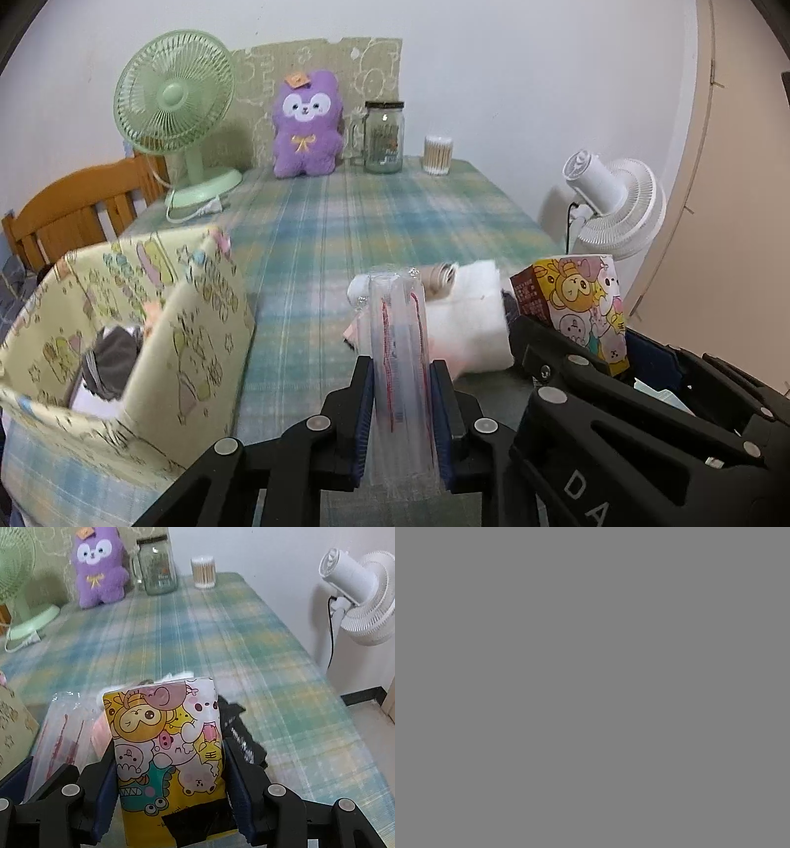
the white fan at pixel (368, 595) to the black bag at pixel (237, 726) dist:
58.4 centimetres
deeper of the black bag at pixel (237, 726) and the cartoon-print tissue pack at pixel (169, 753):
the black bag
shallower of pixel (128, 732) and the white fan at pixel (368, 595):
pixel (128, 732)
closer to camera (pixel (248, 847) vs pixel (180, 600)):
pixel (248, 847)
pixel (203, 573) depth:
51.9 centimetres
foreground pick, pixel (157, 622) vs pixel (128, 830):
pixel (128, 830)
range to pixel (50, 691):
31.1 centimetres
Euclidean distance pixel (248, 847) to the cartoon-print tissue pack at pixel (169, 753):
11.9 centimetres
